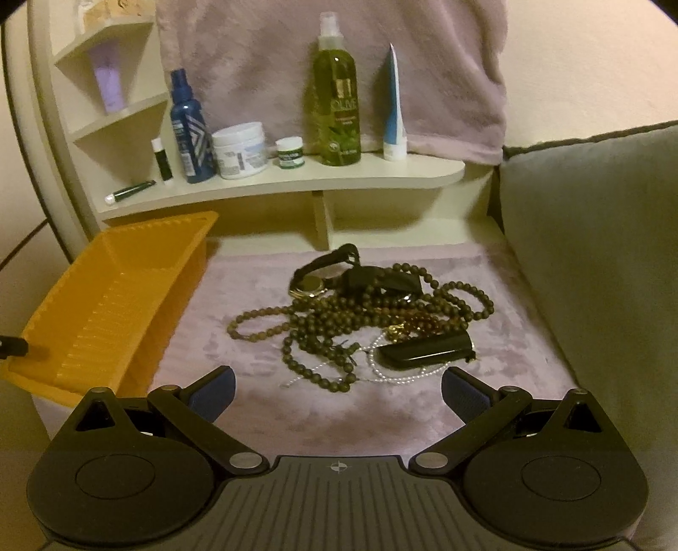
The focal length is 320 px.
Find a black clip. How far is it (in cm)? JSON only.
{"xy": [424, 350], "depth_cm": 24.7}
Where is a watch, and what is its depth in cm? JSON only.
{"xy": [312, 284], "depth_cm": 33.5}
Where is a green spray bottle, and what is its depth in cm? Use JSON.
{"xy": [337, 102], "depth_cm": 29.2}
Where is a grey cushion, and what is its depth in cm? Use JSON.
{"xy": [593, 263], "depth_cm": 19.3}
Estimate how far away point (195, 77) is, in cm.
30.8
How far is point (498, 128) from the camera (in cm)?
32.0
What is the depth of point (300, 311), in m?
0.32
